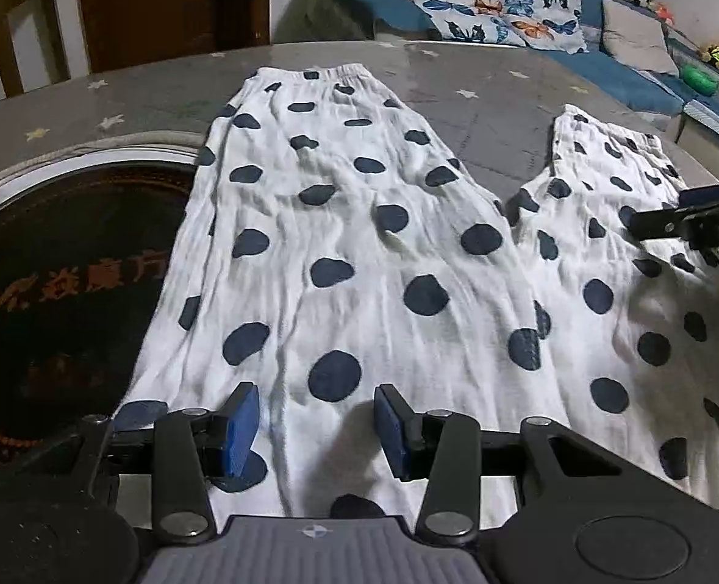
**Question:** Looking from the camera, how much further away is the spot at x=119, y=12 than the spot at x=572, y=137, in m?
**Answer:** Estimated 1.33 metres.

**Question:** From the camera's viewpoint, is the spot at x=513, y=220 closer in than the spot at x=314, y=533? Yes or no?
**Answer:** No

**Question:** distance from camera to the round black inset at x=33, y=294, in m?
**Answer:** About 0.20 metres.

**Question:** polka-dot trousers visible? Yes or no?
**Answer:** Yes

